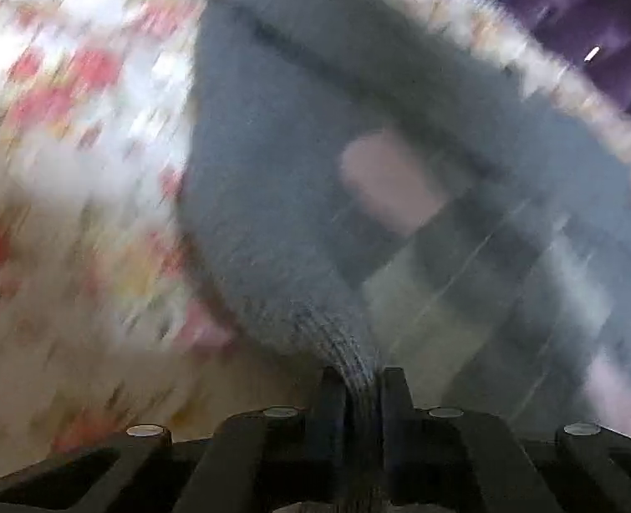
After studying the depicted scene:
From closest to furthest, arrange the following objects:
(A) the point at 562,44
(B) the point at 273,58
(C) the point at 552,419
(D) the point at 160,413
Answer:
1. (D) the point at 160,413
2. (C) the point at 552,419
3. (B) the point at 273,58
4. (A) the point at 562,44

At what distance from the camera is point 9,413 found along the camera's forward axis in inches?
5.75

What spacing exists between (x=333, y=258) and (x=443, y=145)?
0.516ft

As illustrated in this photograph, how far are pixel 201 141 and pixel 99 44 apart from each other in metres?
0.077

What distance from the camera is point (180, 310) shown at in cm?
20.2

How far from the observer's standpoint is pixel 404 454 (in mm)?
94

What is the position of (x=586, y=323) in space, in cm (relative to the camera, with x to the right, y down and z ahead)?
(15.2, 3.9, 32.6)

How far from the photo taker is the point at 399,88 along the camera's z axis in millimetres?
367

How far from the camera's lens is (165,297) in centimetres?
20.2

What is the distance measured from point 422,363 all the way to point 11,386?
0.145 metres

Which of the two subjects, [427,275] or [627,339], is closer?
[427,275]

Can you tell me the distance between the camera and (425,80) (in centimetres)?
39.8

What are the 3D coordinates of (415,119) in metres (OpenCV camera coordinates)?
(0.058, -0.080, 0.356)

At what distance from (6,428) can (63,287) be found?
53mm

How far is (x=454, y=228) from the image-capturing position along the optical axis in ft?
1.008

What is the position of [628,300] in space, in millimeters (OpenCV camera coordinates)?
(209, 31, 380)

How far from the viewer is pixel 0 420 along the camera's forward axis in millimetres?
143

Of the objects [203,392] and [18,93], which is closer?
[203,392]

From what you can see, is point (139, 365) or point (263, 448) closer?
point (263, 448)

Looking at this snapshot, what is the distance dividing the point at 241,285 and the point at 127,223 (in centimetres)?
4.7

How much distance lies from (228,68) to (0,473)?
214 millimetres

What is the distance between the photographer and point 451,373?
23.4cm

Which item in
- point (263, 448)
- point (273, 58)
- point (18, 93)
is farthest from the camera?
point (273, 58)
